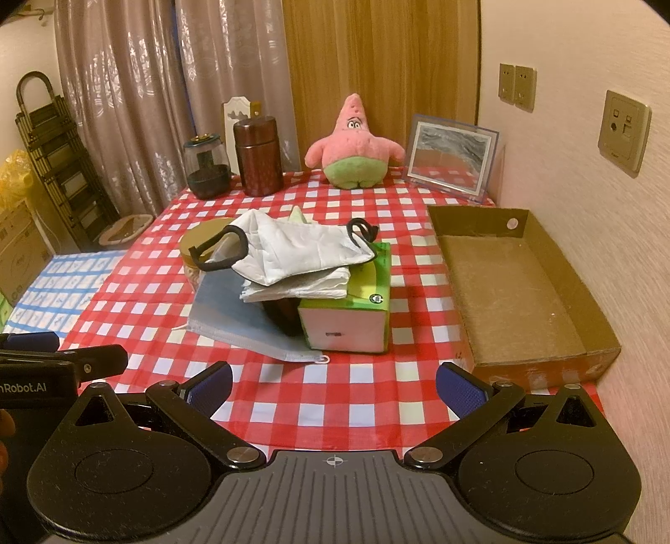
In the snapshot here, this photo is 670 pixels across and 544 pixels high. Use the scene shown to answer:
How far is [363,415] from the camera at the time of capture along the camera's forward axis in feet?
1.029

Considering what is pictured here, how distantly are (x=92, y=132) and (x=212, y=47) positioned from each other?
3.569 ft

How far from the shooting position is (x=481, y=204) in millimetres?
628

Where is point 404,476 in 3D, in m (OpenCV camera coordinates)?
(0.013, 0.034, 0.049)

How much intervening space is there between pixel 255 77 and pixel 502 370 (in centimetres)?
171.8

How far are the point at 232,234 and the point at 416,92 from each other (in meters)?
0.651

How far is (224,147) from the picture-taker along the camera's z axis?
755 millimetres

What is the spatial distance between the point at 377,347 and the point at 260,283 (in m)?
0.154

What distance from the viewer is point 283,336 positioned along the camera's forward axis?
0.382m

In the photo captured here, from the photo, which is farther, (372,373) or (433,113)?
(433,113)

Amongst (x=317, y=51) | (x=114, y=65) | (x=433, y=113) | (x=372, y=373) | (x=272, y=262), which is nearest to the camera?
(x=272, y=262)

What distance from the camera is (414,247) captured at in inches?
20.99

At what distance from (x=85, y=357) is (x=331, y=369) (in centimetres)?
27.6

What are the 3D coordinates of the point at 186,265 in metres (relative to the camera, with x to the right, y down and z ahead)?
(-0.183, -0.029, 0.360)

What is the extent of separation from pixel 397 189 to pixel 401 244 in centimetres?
23.6

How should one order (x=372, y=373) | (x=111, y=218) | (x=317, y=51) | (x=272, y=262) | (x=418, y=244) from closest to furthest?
(x=272, y=262) → (x=372, y=373) → (x=418, y=244) → (x=317, y=51) → (x=111, y=218)

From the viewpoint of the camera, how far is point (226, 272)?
1.096 ft

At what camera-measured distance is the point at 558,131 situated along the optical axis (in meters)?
0.357

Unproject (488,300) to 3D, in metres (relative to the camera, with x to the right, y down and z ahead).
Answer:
(0.224, 0.017, 0.418)

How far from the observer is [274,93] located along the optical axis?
140.3cm

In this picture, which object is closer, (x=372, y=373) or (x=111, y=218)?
(x=372, y=373)

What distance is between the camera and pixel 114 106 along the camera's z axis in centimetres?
137.5

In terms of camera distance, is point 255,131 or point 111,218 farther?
point 111,218
